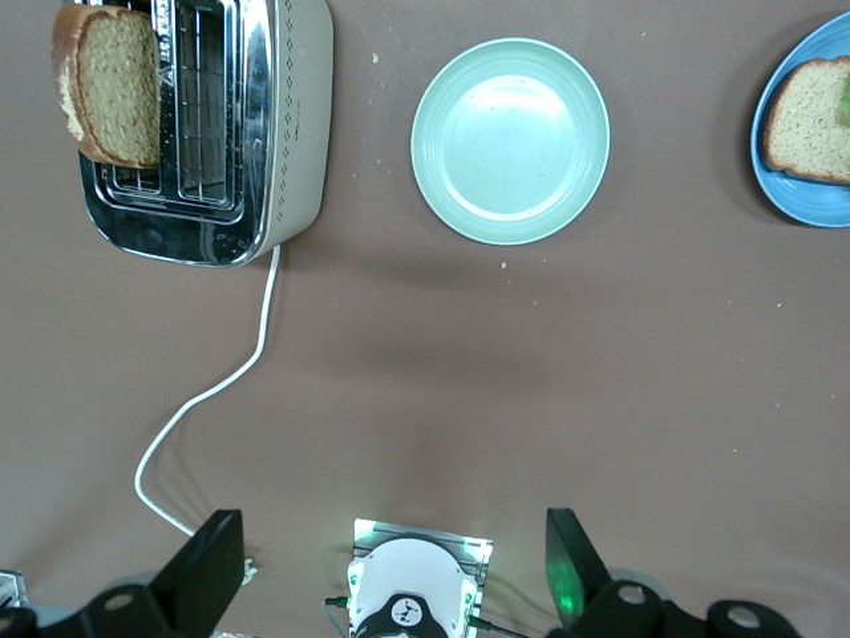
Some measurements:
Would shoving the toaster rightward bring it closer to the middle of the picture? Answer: yes
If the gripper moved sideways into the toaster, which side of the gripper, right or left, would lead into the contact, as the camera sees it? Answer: left
